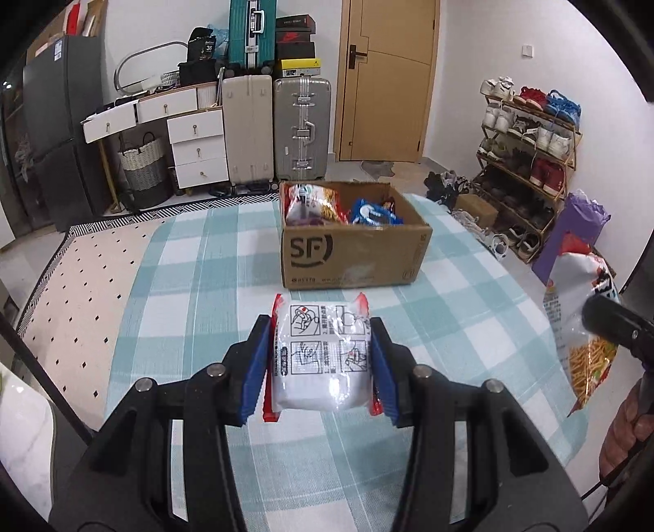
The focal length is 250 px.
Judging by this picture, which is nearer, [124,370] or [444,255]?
[124,370]

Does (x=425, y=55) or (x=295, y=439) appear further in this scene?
(x=425, y=55)

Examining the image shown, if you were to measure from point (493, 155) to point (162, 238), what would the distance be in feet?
7.177

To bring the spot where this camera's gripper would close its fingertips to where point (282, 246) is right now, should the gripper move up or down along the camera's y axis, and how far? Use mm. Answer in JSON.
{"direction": "up", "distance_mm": 53}

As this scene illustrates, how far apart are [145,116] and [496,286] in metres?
2.080

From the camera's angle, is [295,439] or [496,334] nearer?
[295,439]

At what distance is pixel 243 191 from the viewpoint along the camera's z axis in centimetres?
188.2

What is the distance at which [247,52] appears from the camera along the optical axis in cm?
126.2

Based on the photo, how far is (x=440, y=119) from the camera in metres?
2.422

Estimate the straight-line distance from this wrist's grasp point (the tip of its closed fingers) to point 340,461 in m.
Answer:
0.200

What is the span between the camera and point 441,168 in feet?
8.556

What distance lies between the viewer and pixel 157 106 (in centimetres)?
123.6

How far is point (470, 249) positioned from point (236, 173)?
5.633ft

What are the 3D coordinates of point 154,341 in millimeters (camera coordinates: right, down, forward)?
(-244, 122, 299)

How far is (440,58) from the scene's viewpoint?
6.564 feet

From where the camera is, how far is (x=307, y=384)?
9.4 centimetres

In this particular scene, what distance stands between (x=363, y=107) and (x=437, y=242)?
2.310m

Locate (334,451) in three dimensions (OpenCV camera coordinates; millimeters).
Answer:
(16, 211, 216)

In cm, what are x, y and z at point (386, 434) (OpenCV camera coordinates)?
(7.7, 20.3, 23.2)

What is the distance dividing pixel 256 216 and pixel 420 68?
2837 millimetres

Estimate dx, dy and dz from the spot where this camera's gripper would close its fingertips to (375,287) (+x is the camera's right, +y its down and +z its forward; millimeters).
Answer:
(97, 15, 300)

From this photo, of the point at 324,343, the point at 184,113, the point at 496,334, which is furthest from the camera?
the point at 184,113

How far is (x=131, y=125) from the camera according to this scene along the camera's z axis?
1.185 metres

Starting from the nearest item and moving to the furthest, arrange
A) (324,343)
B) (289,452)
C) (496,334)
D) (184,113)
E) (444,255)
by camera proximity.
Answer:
(324,343) → (289,452) → (496,334) → (444,255) → (184,113)

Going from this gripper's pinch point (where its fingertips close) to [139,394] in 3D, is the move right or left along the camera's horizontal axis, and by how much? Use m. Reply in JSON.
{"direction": "left", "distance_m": 0.057}

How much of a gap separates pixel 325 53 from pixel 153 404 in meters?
2.647

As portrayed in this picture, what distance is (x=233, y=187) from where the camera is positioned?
185.8 cm
